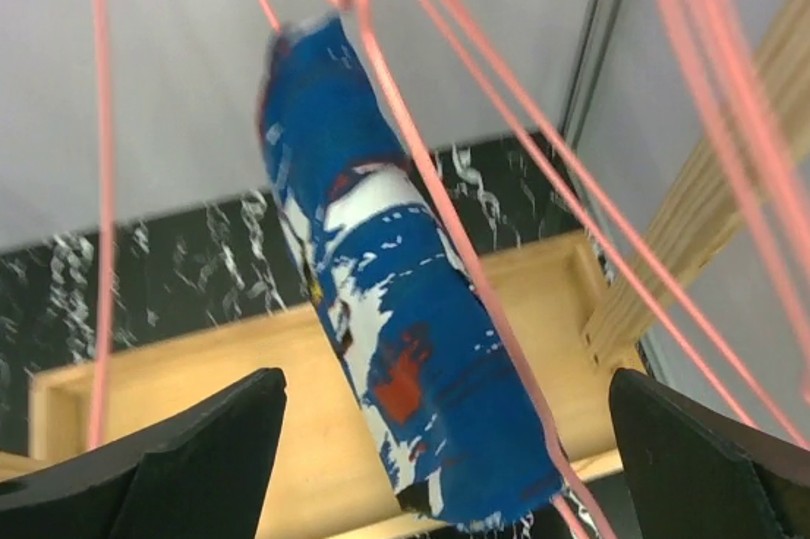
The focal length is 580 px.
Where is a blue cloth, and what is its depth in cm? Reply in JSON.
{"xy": [448, 410], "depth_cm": 24.4}
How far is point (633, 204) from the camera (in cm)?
62.4
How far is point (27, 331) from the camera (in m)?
0.619
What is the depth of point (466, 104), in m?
0.656
